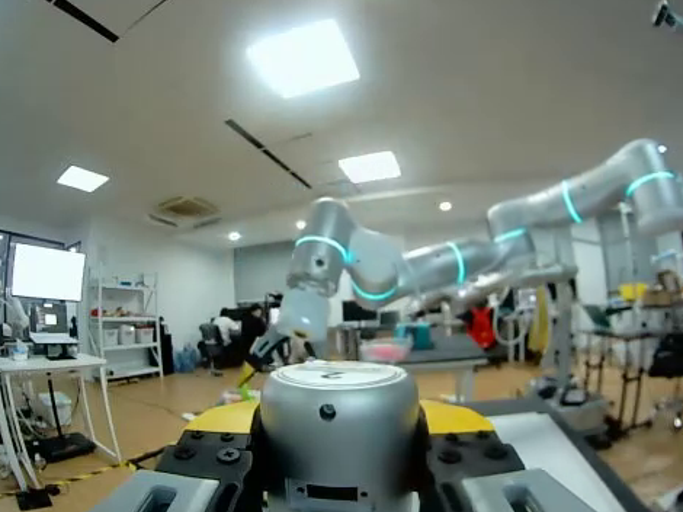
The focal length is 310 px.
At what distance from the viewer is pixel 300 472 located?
70 mm

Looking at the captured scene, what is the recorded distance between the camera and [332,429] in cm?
7.1

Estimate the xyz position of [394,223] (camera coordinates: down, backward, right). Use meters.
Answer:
(-0.557, -5.158, 0.897)

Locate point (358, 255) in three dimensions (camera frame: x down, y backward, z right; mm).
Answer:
(-1, -573, 31)

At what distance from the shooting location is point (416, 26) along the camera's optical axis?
1490 mm

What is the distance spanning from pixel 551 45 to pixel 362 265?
222.8cm

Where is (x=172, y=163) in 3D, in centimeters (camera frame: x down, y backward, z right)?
(-101.1, -285.6, -181.7)

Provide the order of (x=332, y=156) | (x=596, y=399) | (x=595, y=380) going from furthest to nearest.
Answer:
(x=332, y=156)
(x=595, y=380)
(x=596, y=399)

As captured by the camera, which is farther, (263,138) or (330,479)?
(263,138)

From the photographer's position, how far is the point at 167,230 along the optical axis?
4893 millimetres

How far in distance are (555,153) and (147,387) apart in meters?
5.989

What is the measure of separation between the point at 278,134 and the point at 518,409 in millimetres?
2751

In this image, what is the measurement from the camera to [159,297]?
4.570m

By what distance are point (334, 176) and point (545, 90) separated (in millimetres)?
2554

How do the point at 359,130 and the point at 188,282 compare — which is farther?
the point at 188,282

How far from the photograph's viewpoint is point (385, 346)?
1.692 meters

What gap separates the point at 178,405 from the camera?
9.099 ft

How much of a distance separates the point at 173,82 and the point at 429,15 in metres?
1.786

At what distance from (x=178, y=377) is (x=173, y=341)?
77.0 cm

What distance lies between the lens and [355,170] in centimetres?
347.7

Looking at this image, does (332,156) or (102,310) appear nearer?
(332,156)

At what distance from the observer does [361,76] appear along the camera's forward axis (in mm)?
1986

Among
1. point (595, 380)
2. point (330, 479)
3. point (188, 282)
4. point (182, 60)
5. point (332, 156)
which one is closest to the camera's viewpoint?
point (330, 479)
